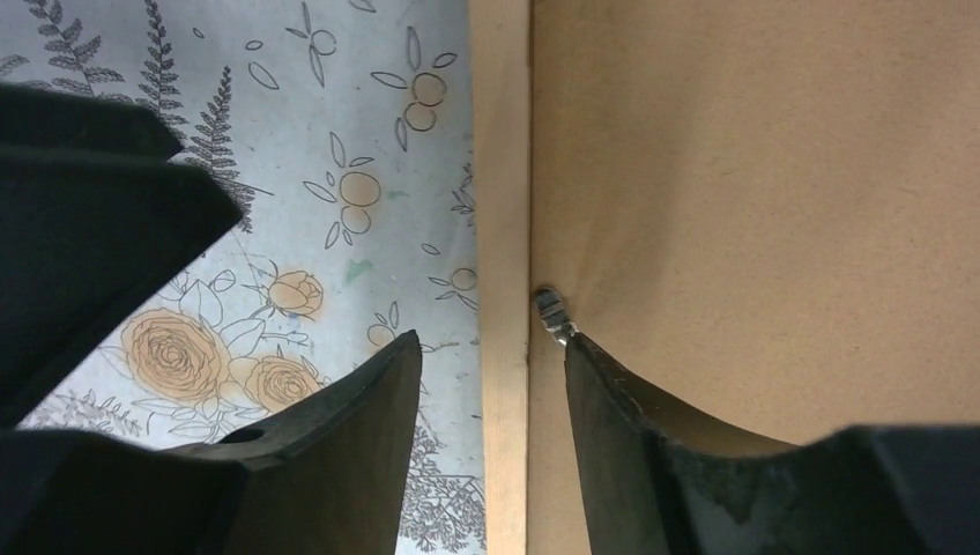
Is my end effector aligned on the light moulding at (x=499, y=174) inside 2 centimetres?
no
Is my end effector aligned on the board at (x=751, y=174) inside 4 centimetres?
no
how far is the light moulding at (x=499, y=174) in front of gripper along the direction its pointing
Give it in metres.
0.028 metres
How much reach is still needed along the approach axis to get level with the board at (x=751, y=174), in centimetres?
2.9 centimetres
